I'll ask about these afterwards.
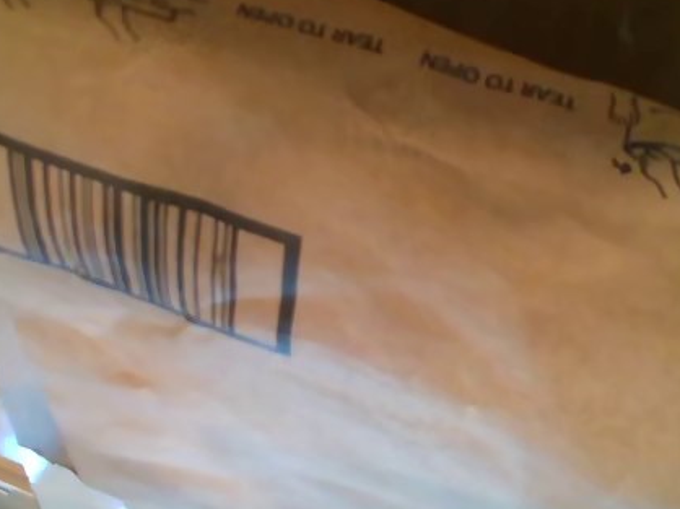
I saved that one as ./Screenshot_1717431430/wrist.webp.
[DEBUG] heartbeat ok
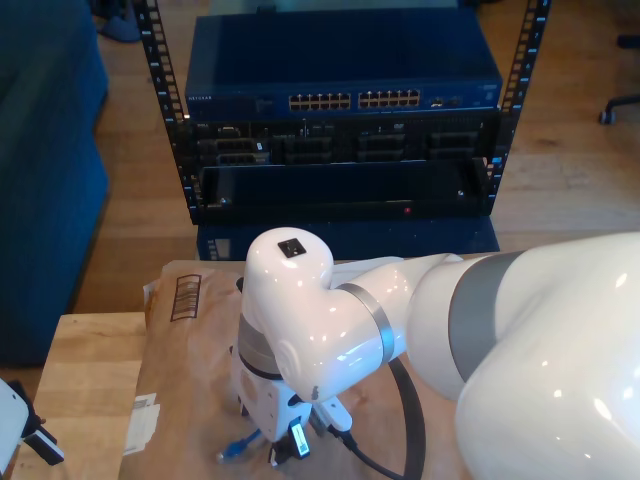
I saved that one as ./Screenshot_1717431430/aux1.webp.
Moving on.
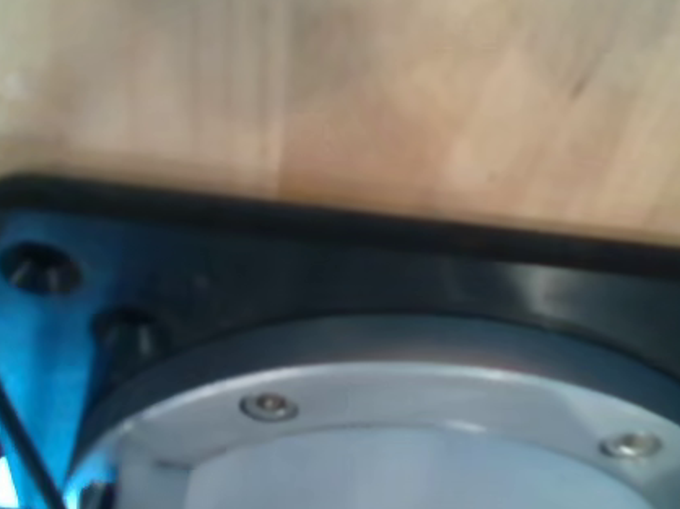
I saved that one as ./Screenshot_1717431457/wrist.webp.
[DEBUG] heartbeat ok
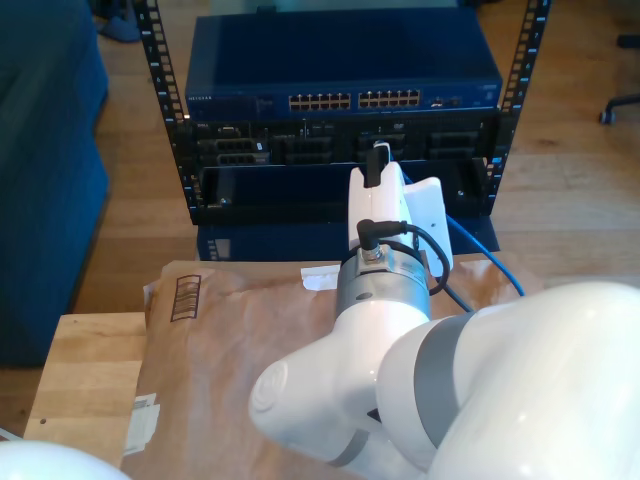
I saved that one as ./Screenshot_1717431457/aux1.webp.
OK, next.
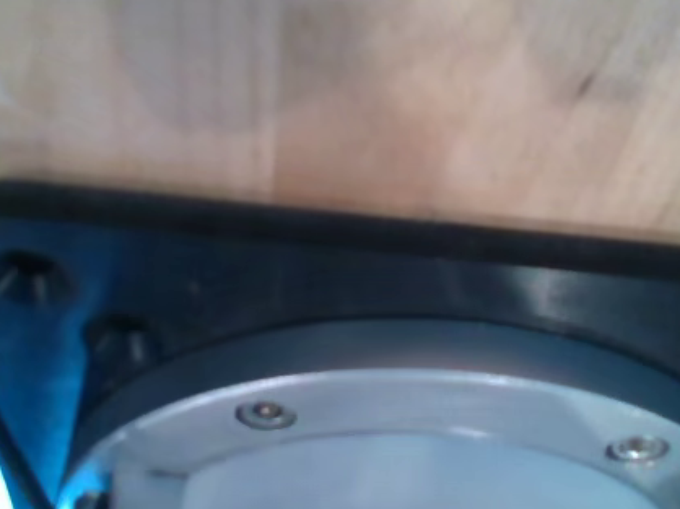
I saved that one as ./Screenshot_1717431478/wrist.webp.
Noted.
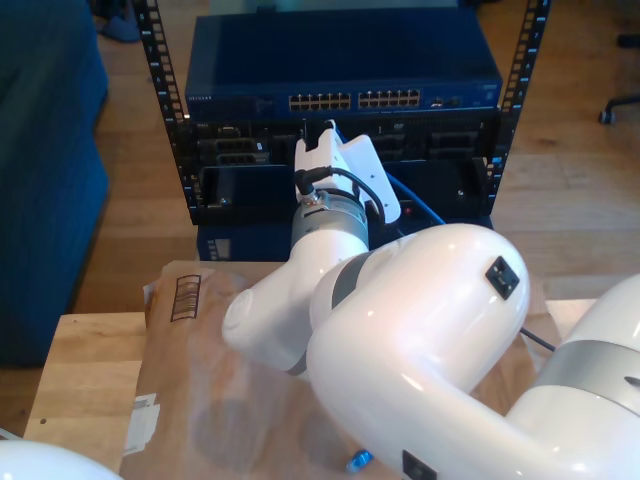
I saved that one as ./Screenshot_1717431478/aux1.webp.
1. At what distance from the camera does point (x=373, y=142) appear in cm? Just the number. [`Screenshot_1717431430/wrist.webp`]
16.9
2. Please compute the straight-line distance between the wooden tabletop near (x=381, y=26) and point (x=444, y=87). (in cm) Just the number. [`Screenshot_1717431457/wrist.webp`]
1.2
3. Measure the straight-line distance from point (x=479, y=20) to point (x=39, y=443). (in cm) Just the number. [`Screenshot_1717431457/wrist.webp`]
11.3
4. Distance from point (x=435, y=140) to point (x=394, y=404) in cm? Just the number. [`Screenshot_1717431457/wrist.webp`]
4.1
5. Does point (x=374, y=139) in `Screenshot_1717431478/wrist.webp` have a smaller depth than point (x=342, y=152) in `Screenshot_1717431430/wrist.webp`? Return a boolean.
true
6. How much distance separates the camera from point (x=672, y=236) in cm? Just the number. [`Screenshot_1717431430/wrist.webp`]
16.2
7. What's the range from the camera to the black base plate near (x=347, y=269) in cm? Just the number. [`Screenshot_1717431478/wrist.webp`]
13.1
